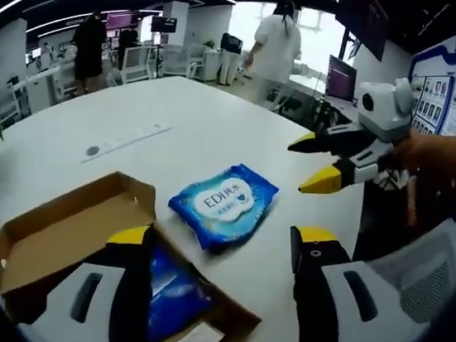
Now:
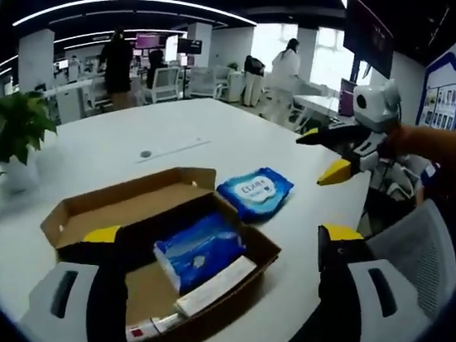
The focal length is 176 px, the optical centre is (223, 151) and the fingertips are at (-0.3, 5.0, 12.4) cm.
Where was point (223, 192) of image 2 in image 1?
[178, 210]
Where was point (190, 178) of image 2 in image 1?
[132, 190]
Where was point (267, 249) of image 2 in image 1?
[240, 316]
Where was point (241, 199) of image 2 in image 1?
[203, 219]
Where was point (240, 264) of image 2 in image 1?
[202, 333]
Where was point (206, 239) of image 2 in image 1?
[152, 296]
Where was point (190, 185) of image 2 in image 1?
[132, 200]
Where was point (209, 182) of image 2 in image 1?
[149, 204]
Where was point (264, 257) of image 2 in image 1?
[237, 321]
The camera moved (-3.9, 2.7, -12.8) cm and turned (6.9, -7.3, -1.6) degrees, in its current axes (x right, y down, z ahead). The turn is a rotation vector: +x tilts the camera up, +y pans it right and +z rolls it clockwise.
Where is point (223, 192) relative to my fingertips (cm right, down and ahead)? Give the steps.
In image 1: (178, 210)
Lens distortion: small
With the camera's turn undone = (178, 210) rotated by (-6.9, 7.3, 1.6) degrees = (198, 232)
Parallax in y = 232 − 192 = 40 px
Pixels from centre = 232 − 151 = 81 px
Depth = (focal length × move down − pixels from centre × move ahead) / parallax = (176 × 2.7 − 81 × (-12.8)) / 40 = (475.2 − (-1036.8)) / 40 = 1512 / 40 = 37.8 cm
Right of the camera ≈ 0.1 cm
Down from the camera ≈ 9.0 cm
Offset = (right, down, depth) − fingertips = (0.1, 9.0, 37.8) − (-0.3, 5.0, 12.4) = (0.4, 4.0, 25.4) cm
Between the fingers? no
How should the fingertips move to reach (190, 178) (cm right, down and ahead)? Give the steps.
In image 1: (132, 190)
Lens distortion: too large to triangulate
Estimated depth ≈ 37.2 cm
Right of the camera ≈ -7.1 cm
Down from the camera ≈ 5.8 cm
Offset = (right, down, depth) − fingertips = (-7.1, 5.8, 37.2) − (-0.3, 5.0, 12.4) = (-6.8, 0.8, 24.8) cm
Between the fingers? no
